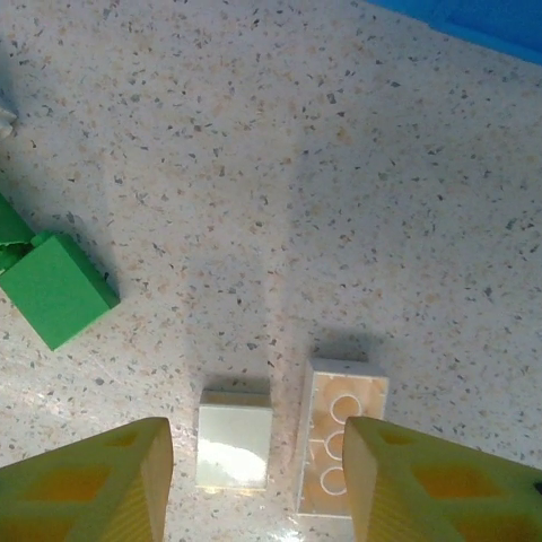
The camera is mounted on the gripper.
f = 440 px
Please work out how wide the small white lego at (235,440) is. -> That'd be about 3.1 cm.
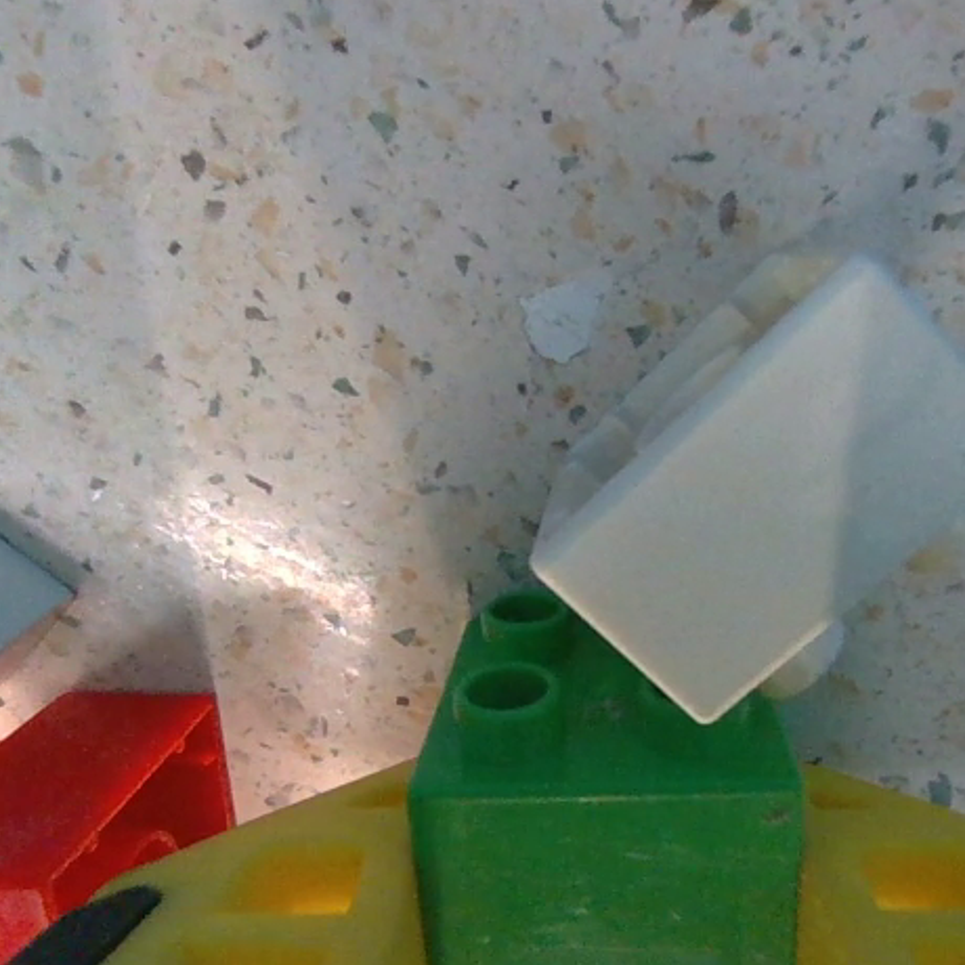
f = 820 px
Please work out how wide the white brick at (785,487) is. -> That'd be about 3.1 cm.
